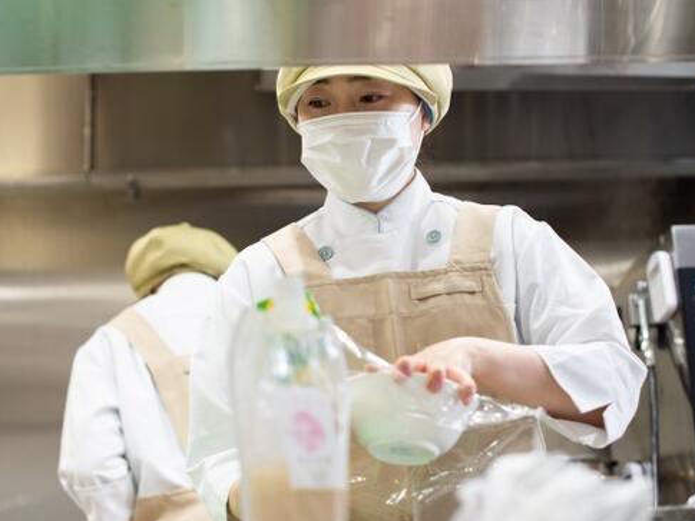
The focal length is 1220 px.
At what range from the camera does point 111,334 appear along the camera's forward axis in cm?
245

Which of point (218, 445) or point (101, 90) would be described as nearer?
point (218, 445)

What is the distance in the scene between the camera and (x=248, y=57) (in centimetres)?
136

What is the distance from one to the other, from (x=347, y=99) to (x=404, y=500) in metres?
0.47

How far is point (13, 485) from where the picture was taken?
3069mm

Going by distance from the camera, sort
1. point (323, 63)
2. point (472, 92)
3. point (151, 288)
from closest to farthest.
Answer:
1. point (323, 63)
2. point (151, 288)
3. point (472, 92)

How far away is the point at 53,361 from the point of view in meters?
3.19

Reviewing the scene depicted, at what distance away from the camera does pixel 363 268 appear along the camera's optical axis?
150 centimetres

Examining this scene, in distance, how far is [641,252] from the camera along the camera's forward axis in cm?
282

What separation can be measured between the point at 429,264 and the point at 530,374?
21cm

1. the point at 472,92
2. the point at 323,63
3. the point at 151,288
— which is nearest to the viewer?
the point at 323,63

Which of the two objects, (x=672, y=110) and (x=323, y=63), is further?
(x=672, y=110)

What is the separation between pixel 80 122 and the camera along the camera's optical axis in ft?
10.7

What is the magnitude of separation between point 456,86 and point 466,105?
0.16 m

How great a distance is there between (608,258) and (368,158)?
1.39 m

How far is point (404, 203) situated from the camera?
1.54m

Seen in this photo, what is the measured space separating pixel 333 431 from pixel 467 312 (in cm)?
52

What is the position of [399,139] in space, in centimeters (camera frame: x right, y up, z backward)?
(6, 14, -145)

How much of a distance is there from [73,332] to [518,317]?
6.43 feet

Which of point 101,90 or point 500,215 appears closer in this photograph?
point 500,215

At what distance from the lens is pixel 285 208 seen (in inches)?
110

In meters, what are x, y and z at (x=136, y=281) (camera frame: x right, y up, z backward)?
(-0.46, -0.05, -2.64)

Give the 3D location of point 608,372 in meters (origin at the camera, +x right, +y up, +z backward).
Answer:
(0.30, -0.13, -1.39)
